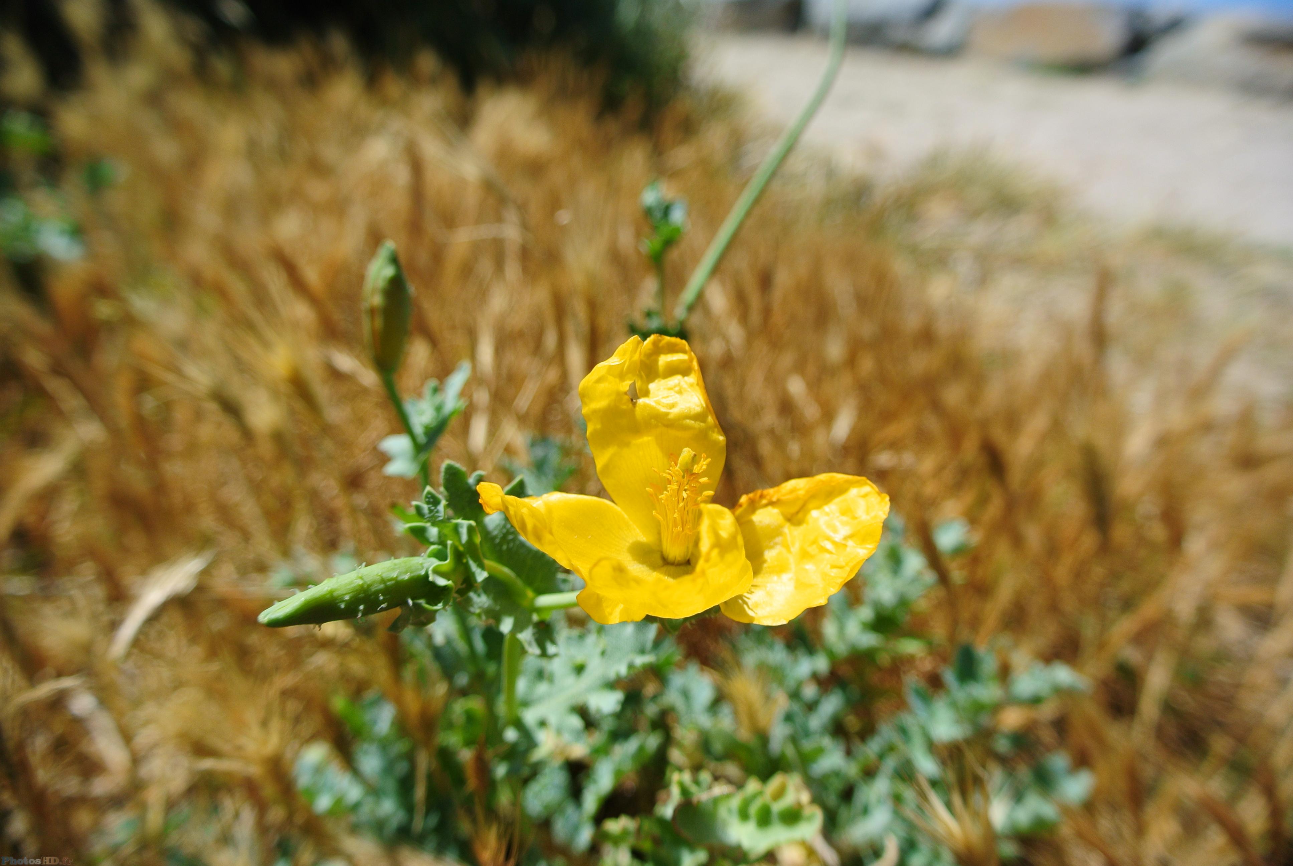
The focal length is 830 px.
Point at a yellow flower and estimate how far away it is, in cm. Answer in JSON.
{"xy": [679, 512], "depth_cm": 14.4}
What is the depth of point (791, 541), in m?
0.14
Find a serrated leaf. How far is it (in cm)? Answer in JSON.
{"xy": [749, 816], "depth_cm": 17.7}
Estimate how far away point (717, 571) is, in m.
0.13
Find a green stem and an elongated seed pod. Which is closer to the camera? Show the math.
Green stem: at (406, 425), depth ≈ 16.6 cm
Elongated seed pod: at (361, 593), depth ≈ 11.7 cm
Compare the depths: 11.7 < 16.6
Closer to the camera: elongated seed pod
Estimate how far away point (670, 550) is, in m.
0.15
